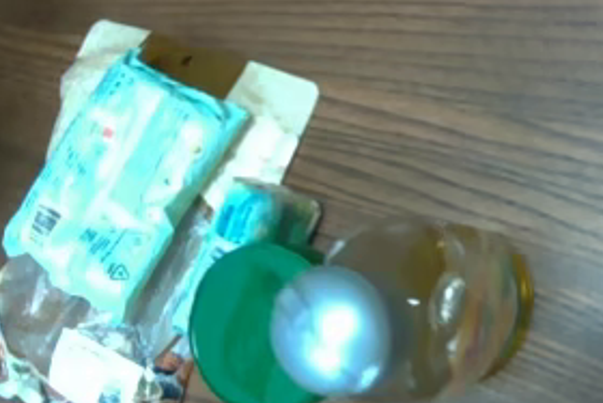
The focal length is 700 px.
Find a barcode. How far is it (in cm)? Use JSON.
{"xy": [48, 218], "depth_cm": 35.2}
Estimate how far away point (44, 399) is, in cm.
38.4
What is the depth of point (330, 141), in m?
0.345
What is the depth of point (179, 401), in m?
0.376
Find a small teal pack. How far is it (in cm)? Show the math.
Pixel: (151, 132)
Opposite edges: (56, 283), (181, 85)
Size in the image = √((181 - 56)² + (283 - 85)²) = 234 px
Actual size ≈ 12.0 cm
Depth = focal length · actual size / size in the image = 700 · 12.0 / 234 = 35.9 cm
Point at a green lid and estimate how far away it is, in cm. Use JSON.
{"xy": [248, 276], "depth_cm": 26.7}
